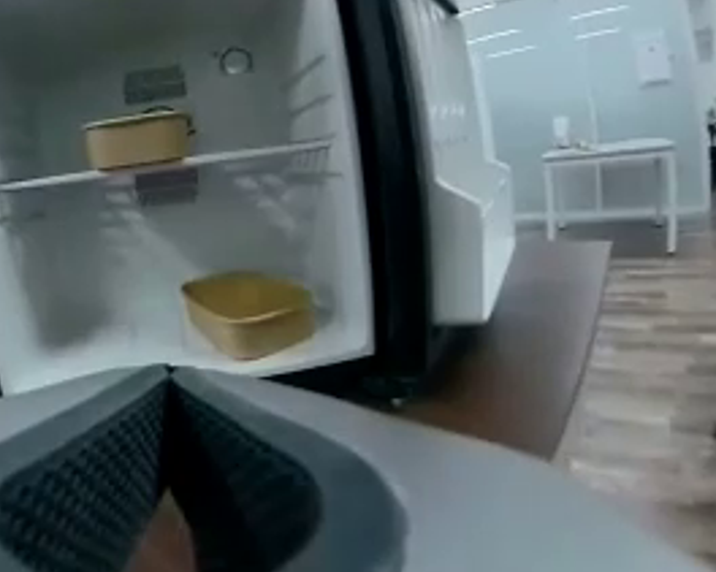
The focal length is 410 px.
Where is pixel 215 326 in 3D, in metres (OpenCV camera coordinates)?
(-0.145, 0.047, 0.426)

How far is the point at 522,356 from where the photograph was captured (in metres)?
0.535

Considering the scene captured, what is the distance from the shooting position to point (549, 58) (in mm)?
3705

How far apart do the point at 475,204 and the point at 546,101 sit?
4157 millimetres

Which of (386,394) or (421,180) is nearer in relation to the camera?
(421,180)

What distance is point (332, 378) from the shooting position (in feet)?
1.466

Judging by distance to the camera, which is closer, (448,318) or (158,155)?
(158,155)

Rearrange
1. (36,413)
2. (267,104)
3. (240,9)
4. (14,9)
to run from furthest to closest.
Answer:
(267,104) → (240,9) → (14,9) → (36,413)

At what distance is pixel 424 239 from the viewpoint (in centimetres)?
39.6

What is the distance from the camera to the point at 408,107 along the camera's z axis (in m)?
0.359

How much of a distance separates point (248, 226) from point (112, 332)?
23.7 cm

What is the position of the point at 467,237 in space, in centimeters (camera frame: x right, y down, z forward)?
(10.3, -4.3, 41.0)

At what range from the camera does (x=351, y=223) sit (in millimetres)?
426

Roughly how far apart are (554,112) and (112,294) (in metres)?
4.301

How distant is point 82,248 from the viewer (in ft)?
1.567

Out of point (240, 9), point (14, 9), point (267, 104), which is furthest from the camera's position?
point (267, 104)

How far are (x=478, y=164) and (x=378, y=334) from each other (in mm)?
311

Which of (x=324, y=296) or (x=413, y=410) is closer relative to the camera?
(x=413, y=410)

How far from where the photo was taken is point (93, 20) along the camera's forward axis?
12.47 inches

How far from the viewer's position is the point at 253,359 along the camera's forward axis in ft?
1.398

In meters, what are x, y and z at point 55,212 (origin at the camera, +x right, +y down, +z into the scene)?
(-0.399, -0.083, 0.446)

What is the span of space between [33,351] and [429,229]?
1.426 ft

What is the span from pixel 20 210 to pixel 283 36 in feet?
1.273
